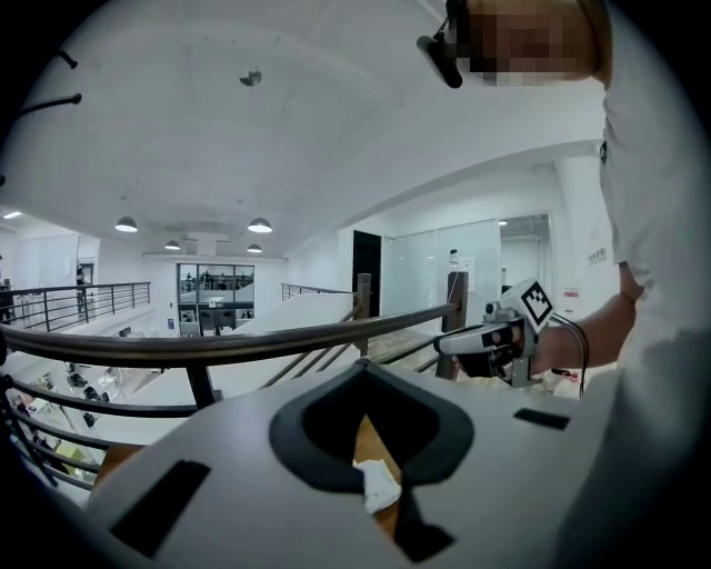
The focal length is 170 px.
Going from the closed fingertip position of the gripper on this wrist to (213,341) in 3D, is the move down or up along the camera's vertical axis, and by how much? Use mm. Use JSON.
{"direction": "down", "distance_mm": 106}

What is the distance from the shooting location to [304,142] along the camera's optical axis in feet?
7.62

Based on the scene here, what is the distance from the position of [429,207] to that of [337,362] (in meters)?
3.67

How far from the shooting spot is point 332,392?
0.08 metres

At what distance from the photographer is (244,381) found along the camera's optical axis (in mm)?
1592

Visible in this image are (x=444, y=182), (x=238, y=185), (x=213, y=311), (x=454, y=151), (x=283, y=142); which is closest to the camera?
(x=454, y=151)

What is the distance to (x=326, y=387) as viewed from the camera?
7.8 cm

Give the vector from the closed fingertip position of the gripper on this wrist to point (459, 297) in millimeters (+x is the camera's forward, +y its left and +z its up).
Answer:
(1209, -856, -64)

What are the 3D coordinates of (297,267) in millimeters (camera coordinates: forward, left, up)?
(5647, 2145, 572)

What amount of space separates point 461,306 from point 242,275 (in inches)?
291.77

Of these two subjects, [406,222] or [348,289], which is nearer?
[348,289]

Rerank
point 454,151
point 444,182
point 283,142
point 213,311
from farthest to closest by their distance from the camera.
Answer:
point 213,311 > point 283,142 > point 444,182 > point 454,151

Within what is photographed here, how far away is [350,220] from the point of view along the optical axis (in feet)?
8.81

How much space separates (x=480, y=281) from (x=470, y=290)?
0.847ft

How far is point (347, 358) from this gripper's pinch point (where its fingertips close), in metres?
2.55

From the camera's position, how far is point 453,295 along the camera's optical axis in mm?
1343

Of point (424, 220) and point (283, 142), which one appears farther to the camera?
point (424, 220)

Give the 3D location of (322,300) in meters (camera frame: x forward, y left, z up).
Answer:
(2.234, 0.487, -0.230)

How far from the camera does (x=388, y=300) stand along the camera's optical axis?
4446 millimetres

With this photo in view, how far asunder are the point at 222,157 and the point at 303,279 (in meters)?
3.77

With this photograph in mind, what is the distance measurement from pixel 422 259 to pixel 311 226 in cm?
271.6

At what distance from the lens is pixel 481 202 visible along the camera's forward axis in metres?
2.60

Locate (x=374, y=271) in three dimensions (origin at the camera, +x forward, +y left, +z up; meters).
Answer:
(4.233, -0.410, 0.303)

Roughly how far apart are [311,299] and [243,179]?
3397mm

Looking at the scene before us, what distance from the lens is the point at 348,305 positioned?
2485 mm

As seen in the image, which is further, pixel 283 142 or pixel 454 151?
pixel 283 142

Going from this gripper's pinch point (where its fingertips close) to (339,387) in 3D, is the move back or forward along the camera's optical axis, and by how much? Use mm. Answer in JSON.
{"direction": "back", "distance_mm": 28}
